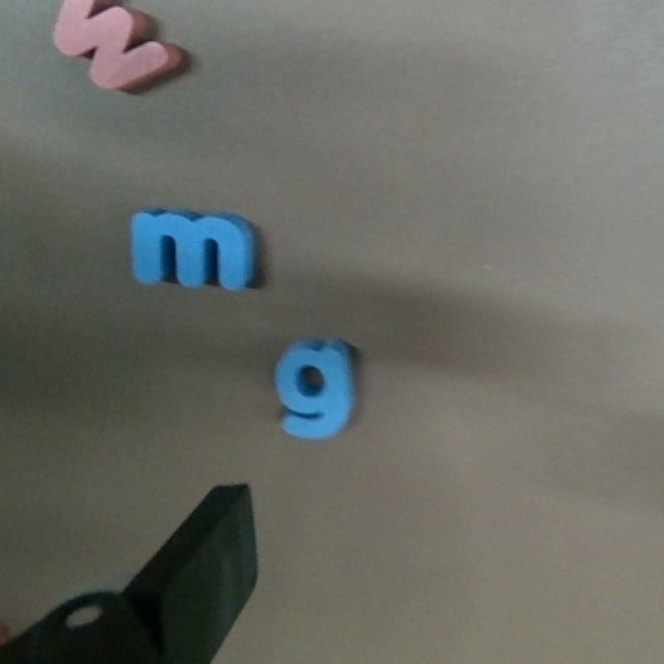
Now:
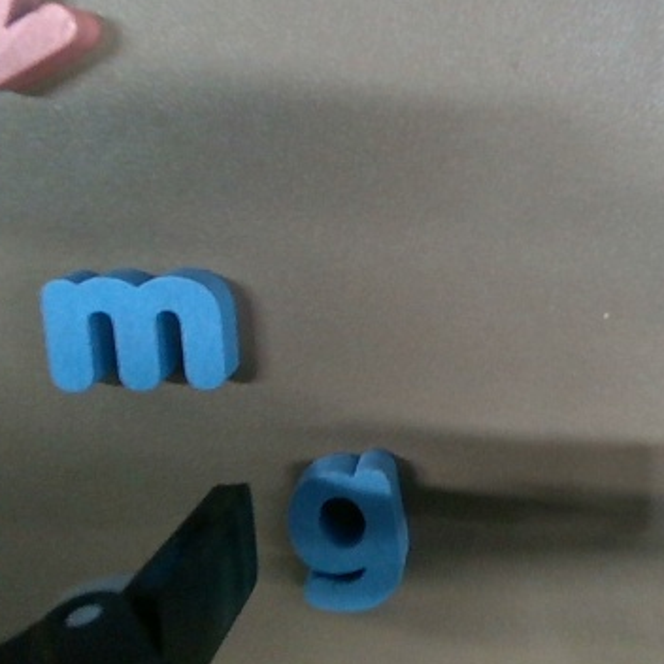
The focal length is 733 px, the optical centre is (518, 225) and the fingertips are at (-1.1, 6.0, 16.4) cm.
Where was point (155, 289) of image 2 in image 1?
[203, 224]
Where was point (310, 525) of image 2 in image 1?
[288, 381]
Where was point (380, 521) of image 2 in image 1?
[335, 384]
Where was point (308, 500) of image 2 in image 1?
[289, 366]
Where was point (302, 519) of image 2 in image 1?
[284, 377]
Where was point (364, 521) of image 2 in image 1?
[324, 382]
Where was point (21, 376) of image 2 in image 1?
[113, 272]
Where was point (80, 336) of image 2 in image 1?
[154, 250]
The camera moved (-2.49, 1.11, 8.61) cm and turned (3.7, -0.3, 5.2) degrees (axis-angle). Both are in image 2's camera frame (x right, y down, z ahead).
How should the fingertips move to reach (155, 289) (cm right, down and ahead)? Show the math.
Match in image 1: (203, 224)
Lens distortion: small
Without the rotation = (203, 224) rotated by (-3.7, 0.3, -5.2) degrees = (210, 300)
Disparity in x = 210 - 155 = 55 px
Pixels from centre = 210 - 518 = -308 px
Depth = (focal length * move right - pixels from centre * move ahead) / disparity = (733 * (-2.49) - (-308) * 8.61) / 55 = (-1825.17 - (-2651.88)) / 55 = 826.71 / 55 = 15.0 cm
Right of the camera = (x - centre x) * depth / focal length = (155 - 518) * 15.0 / 733 = -7.4 cm
Down from the camera = (y - centre y) * depth / focal length = (289 - 225) * 15.0 / 733 = 1.3 cm
Offset = (right, down, depth) - fingertips = (-7.4, 1.3, 15.0) - (-1.1, 6.0, 16.4) = (-6.3, -4.7, -1.4) cm
Is that point where the fingertips would close? no
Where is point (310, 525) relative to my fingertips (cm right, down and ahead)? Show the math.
Match in image 1: (288, 381)
Lens distortion: small
Without the rotation = (288, 381) rotated by (-3.7, 0.3, -5.2) degrees = (306, 451)
Disparity in y = 451 - 525 = -74 px
Pixels from centre = 451 - 225 = 226 px
Depth = (focal length * move down - pixels from centre * move ahead) / disparity = (733 * 1.11 - 226 * 8.61) / (-74) = (813.63 - 1945.86) / (-74) = -1132.23 / (-74) = 15.3 cm
Right of the camera = (x - centre x) * depth / focal length = (310 - 518) * 15.3 / 733 = -4.3 cm
Down from the camera = (y - centre y) * depth / focal length = (525 - 225) * 15.3 / 733 = 6.3 cm
Offset = (right, down, depth) - fingertips = (-4.3, 6.3, 15.3) - (-1.1, 6.0, 16.4) = (-3.2, 0.3, -1.1) cm
Is that point where the fingertips would close? maybe
